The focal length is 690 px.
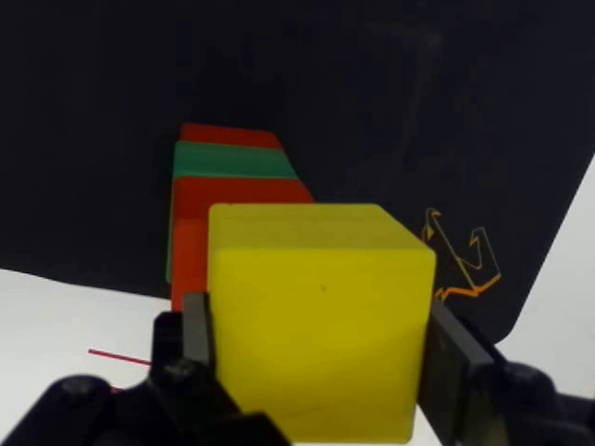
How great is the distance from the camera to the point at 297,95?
1.183 feet

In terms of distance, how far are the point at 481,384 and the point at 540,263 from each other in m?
0.307

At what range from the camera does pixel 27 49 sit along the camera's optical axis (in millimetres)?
331

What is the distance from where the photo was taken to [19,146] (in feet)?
1.137

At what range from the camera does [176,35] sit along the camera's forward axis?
0.340 metres

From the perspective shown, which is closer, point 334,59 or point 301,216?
point 301,216

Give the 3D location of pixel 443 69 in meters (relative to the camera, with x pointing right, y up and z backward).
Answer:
(0.072, 0.078, -0.369)

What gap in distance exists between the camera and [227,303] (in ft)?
0.510

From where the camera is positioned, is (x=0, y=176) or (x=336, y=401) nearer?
(x=336, y=401)

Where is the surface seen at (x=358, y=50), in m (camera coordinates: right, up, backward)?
(0.029, 0.086, -0.358)

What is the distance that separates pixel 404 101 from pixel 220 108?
0.095 m

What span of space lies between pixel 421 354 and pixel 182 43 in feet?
0.757

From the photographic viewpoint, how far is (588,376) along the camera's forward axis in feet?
1.494

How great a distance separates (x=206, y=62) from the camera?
1.139 feet

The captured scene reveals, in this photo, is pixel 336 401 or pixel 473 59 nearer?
pixel 336 401

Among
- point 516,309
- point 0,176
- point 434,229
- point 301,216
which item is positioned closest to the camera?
point 301,216

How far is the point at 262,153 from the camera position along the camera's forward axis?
0.298 meters

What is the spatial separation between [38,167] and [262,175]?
151 mm

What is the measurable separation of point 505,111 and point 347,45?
0.092 m

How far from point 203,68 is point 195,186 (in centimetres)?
12.1

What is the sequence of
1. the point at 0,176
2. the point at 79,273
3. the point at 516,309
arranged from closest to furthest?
the point at 0,176, the point at 79,273, the point at 516,309

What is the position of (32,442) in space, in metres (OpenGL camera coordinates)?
(-0.042, -0.035, -0.103)

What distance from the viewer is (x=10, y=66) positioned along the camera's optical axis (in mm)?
332
